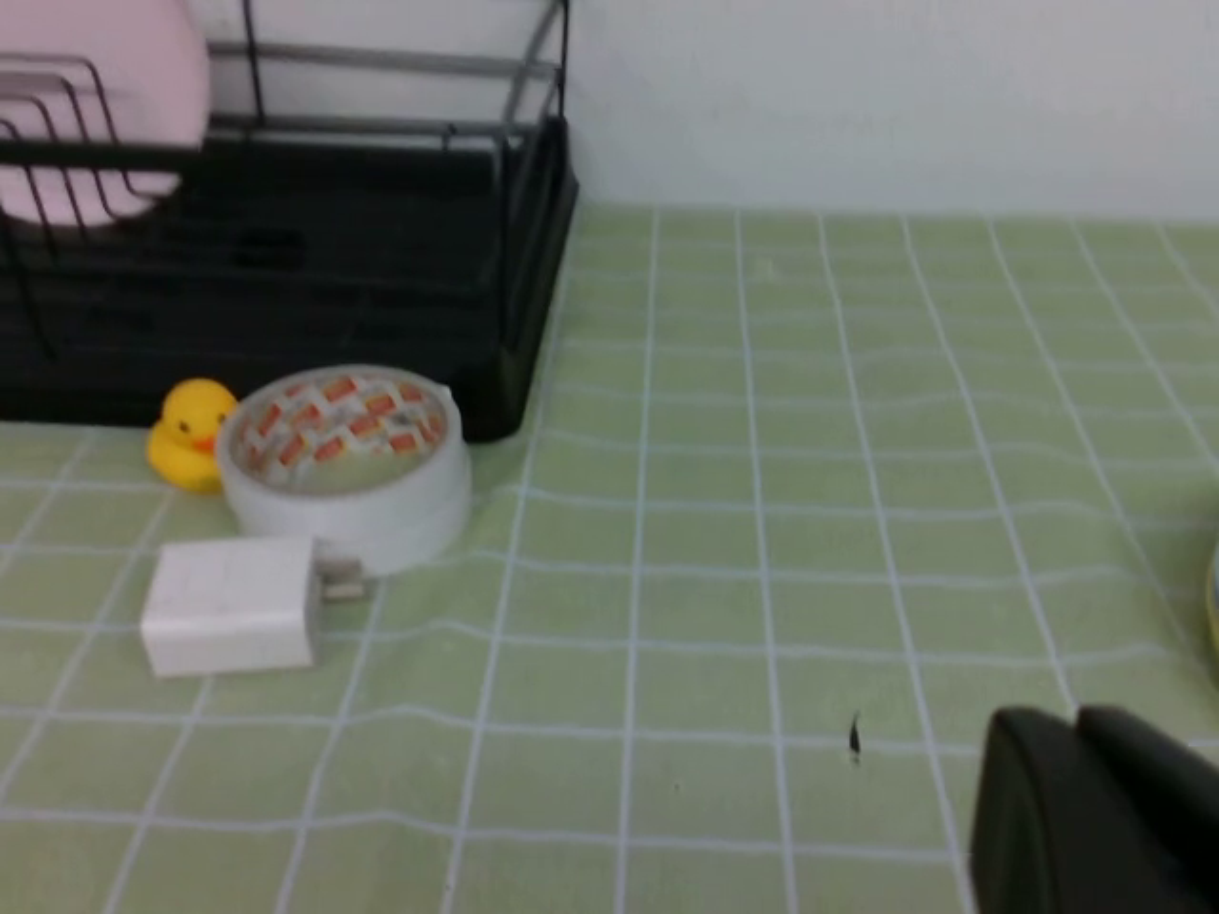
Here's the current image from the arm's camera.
Which side of the white charger block at x=231, y=608 would you tap to send it away from the middle of the picture, left or right? Format: JSON
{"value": "right"}
After mirroring the image left-to-right, which would appear higher, the tape roll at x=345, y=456 or the white charger block at x=231, y=608? Format: JSON
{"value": "the tape roll"}
If both sat the same distance from one lamp, which of the white charger block at x=231, y=608 or the tape roll would cast the smaller shadow? Format: JSON
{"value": "the white charger block"}
If a gripper carried one of them right in front of its camera, which would leave more of the scene visible, the tape roll or the white charger block at x=231, y=608? Format: JSON
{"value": "the white charger block"}
